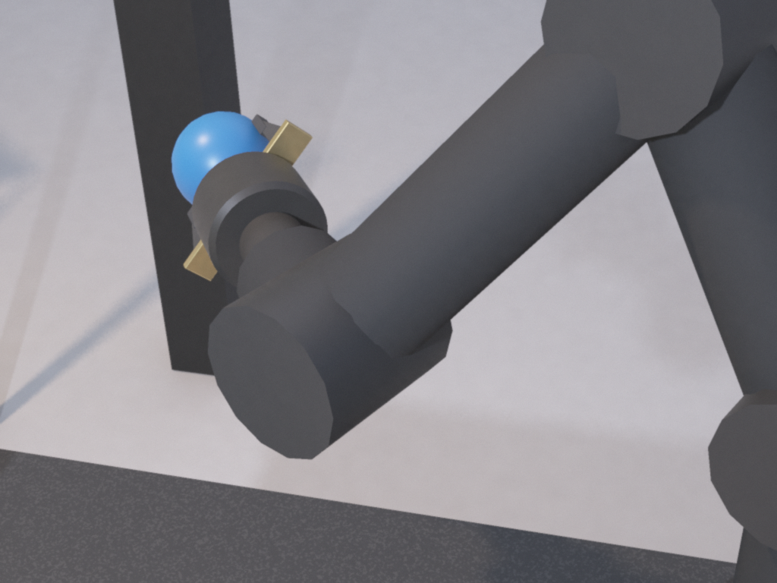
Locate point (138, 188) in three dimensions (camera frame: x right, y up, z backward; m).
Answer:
(-0.653, 0.269, -2.938)

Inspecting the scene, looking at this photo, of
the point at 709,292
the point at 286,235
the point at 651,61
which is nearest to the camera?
the point at 651,61

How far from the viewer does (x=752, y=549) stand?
0.579 m

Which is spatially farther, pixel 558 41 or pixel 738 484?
pixel 738 484

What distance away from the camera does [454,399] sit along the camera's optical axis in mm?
2137

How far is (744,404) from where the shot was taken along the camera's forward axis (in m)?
0.526

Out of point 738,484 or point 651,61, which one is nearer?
point 651,61

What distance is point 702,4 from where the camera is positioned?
448 mm

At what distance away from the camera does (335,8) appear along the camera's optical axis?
4165 mm

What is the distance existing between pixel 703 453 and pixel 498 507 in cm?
39.3

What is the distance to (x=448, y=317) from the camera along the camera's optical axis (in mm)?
557

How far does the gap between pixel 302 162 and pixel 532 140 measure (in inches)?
101.46

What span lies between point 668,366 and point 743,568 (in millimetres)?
1656

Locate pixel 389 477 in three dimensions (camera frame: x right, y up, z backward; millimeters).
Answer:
(2, -324, -1954)

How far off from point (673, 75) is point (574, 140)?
5.3cm

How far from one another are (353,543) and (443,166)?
33.1cm

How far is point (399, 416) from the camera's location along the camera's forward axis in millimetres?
2099

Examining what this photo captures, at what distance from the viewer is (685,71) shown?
0.466 meters

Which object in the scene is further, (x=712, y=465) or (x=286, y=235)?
(x=286, y=235)

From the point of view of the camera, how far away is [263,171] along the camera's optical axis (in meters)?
0.679

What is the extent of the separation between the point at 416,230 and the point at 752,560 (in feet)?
0.814

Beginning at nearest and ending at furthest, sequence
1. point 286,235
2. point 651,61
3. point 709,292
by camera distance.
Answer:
point 651,61, point 709,292, point 286,235

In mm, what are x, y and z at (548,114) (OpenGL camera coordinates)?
(72, 79, -501)
